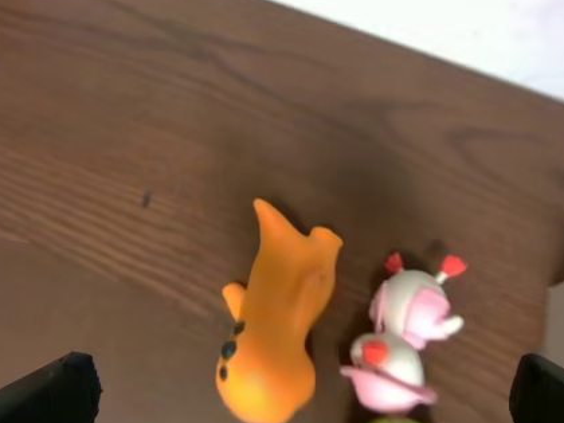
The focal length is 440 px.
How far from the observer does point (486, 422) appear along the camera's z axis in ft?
1.061

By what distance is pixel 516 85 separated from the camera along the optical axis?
18.95 inches

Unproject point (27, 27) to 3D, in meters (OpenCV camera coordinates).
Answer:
(-0.267, -0.193, 0.468)

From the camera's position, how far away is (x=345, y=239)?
38.4cm

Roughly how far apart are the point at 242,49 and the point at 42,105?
207mm

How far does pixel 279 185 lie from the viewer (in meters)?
0.404

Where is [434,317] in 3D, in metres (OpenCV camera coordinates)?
(0.110, 0.077, 0.309)

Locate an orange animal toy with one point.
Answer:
(274, 317)

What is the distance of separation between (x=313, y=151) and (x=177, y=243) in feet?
0.509

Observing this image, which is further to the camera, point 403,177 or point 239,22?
point 239,22

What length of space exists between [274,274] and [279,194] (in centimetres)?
11.4

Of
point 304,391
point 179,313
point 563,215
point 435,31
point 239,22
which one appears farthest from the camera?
point 239,22

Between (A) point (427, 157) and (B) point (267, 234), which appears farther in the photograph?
(A) point (427, 157)

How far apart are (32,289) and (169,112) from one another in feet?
0.656

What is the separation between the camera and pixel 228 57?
0.469 meters

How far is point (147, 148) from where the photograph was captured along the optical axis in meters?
0.412

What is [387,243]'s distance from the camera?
38.5 cm

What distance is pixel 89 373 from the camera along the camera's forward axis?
3.71 inches
